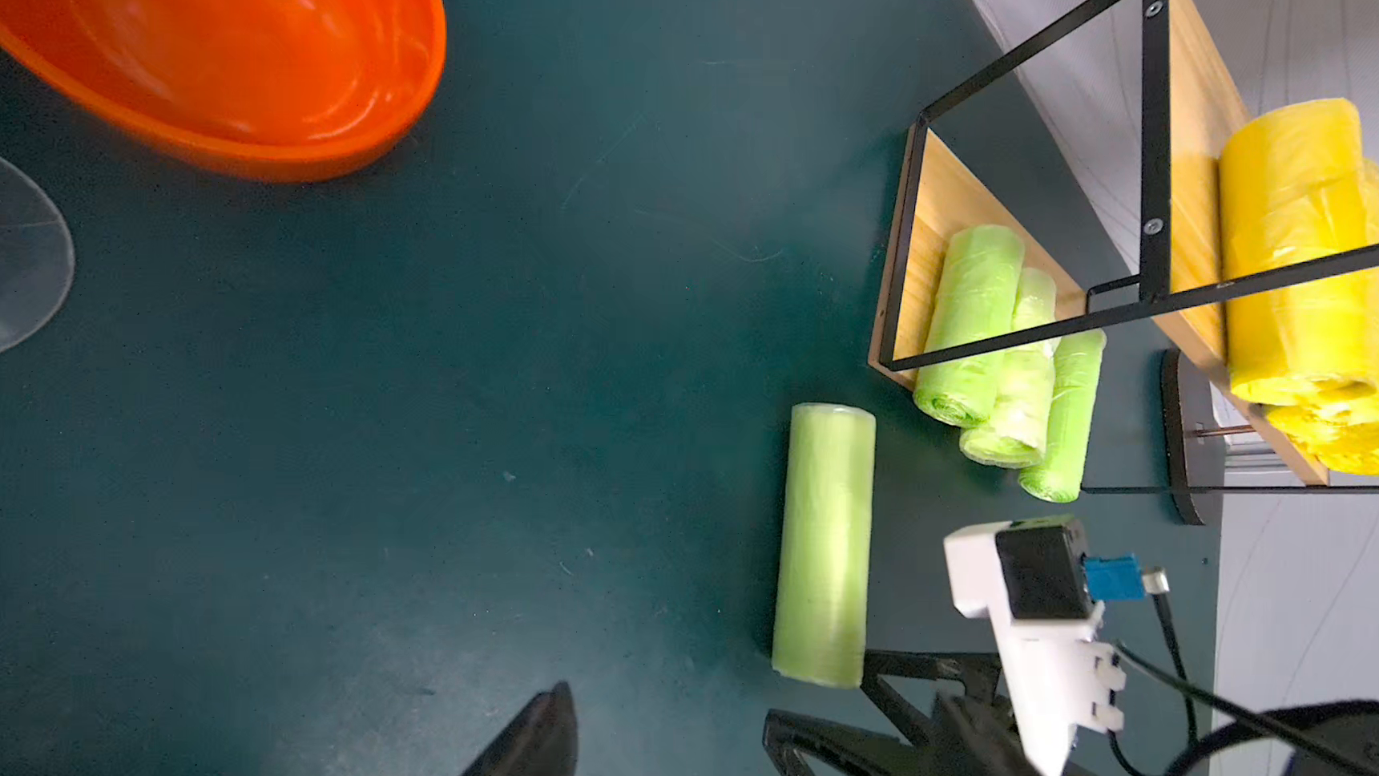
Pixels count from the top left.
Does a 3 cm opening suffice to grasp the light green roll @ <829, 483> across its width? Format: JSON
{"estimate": false}

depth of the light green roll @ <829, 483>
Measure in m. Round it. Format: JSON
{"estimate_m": 0.29}

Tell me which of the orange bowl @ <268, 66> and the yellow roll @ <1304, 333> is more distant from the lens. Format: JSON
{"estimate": "yellow roll"}

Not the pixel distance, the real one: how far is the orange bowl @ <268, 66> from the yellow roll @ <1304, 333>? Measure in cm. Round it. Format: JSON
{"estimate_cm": 42}

